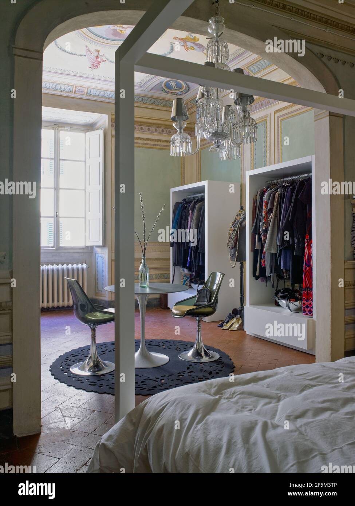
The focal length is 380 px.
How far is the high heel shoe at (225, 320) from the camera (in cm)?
533.6
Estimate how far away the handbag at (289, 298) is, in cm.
449.6
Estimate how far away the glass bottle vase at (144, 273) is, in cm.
394.5
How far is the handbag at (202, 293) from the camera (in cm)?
410.9
